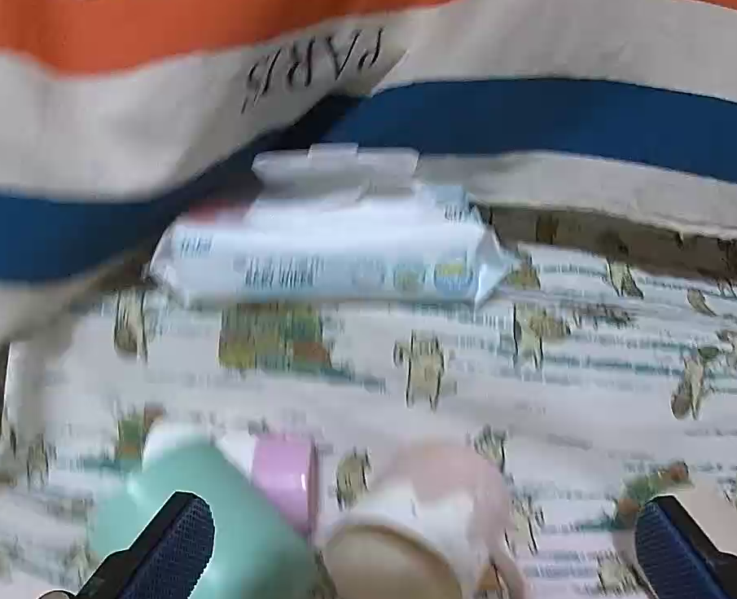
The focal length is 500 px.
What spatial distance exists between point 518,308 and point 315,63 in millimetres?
204

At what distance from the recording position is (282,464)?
0.935 feet

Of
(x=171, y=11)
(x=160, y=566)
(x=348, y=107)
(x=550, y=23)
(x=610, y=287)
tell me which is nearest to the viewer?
(x=160, y=566)

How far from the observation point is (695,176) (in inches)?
12.15

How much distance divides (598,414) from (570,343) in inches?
2.23

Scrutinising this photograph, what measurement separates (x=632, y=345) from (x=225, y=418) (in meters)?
0.281

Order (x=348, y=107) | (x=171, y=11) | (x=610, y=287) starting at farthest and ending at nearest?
(x=610, y=287) → (x=348, y=107) → (x=171, y=11)

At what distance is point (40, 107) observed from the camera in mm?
226

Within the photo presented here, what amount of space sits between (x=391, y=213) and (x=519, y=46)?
146 millimetres

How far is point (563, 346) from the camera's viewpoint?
30.0 cm

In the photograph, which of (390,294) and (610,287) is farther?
(610,287)

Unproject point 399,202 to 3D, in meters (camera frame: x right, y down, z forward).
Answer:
(0.019, -0.061, 0.310)

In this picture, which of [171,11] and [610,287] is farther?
[610,287]

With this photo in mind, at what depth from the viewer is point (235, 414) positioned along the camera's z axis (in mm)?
330

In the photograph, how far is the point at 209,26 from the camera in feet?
0.747

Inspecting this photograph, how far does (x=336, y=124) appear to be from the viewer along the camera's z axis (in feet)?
1.137

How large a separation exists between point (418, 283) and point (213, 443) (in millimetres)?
143

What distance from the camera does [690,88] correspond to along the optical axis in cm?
28.8

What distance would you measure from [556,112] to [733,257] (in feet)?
0.922

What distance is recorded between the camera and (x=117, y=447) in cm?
34.0

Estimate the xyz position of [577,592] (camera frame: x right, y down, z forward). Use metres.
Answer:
(0.128, 0.181, 0.252)

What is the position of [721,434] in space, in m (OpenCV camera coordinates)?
(0.269, 0.098, 0.304)

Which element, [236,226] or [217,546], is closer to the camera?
[217,546]
